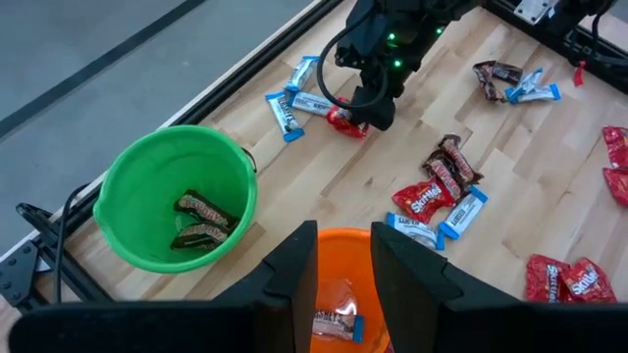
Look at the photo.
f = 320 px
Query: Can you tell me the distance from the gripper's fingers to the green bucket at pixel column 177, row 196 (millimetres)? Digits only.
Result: 401
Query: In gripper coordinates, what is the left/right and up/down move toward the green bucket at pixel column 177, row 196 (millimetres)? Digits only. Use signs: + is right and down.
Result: [-210, 121]
